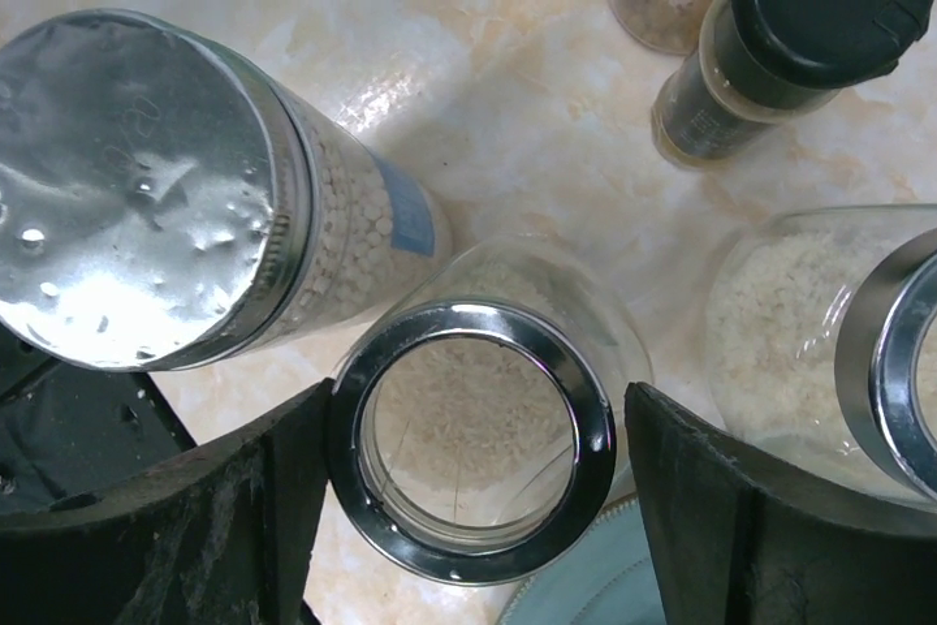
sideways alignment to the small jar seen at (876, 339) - right by 3 inches
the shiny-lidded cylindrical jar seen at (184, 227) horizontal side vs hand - left
